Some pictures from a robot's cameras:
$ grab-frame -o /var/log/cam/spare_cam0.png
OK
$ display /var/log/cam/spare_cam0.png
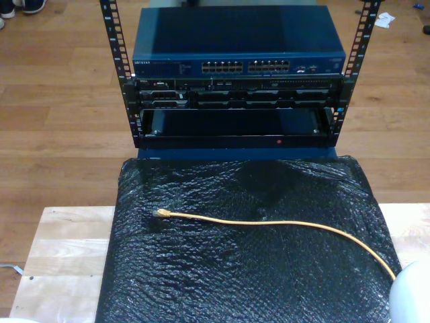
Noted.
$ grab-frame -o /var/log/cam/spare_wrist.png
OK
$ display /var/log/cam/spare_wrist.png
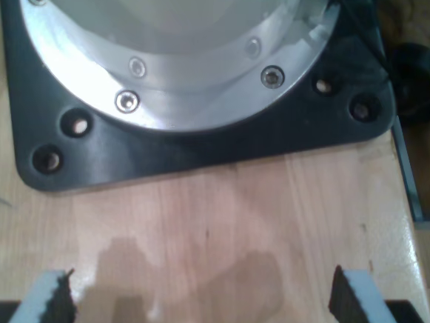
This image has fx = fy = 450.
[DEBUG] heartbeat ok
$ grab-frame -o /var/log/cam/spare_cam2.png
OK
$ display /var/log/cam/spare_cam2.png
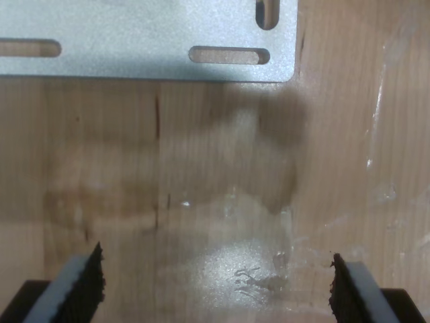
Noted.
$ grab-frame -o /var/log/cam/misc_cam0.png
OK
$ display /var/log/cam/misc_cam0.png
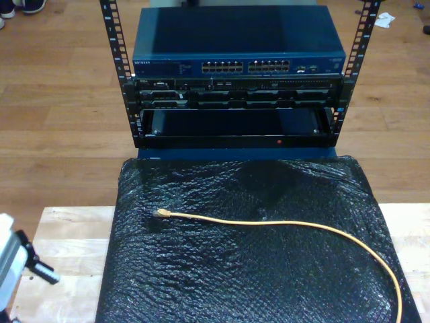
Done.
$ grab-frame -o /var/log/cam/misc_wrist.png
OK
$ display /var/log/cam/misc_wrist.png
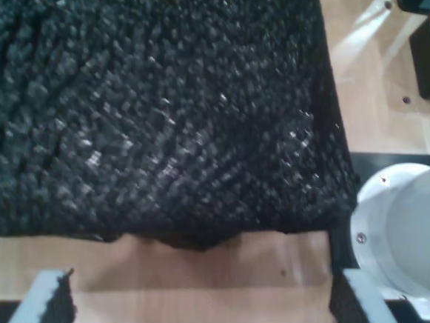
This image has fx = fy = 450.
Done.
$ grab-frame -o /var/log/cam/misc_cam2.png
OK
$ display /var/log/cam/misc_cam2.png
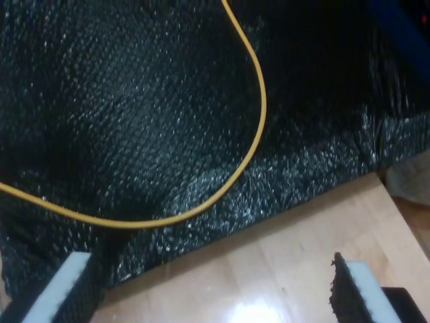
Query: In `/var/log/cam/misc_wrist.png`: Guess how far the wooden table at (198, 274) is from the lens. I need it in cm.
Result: 33.7
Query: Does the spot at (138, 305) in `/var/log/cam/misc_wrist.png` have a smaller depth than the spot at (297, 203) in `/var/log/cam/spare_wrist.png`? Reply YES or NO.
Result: NO
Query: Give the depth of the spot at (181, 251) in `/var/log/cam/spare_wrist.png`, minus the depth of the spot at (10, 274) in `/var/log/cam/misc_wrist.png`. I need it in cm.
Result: -14.6
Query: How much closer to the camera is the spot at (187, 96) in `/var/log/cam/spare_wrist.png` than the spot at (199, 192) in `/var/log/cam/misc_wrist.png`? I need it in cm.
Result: 11.6
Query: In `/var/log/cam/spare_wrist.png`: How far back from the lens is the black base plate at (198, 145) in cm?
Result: 15.8
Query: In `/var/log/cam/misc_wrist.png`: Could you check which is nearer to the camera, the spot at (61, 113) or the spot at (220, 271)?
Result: spot at (61, 113)
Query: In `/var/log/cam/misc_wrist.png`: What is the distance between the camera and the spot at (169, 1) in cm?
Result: 29.8
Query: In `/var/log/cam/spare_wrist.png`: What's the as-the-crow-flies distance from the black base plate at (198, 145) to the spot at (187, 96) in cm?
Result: 2.5
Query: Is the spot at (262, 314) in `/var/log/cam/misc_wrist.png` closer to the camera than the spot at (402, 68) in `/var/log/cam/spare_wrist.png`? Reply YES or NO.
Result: NO
